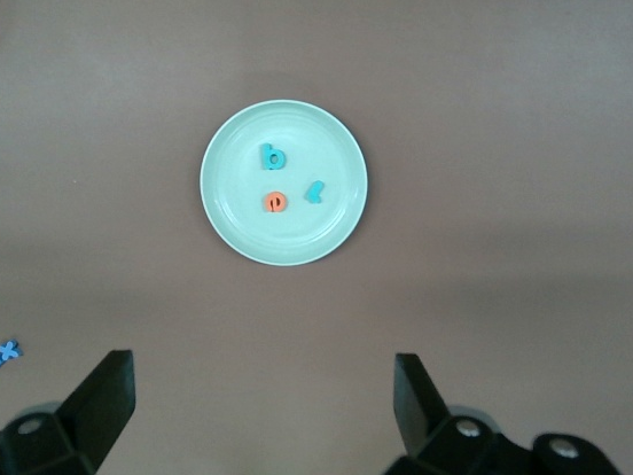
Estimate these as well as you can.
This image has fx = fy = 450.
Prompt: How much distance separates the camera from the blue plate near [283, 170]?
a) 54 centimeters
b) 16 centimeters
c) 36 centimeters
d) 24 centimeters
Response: a

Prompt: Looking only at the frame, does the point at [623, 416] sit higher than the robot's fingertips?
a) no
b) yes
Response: a

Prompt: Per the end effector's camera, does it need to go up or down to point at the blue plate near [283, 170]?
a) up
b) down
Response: a

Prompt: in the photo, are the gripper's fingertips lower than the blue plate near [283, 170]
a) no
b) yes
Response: b

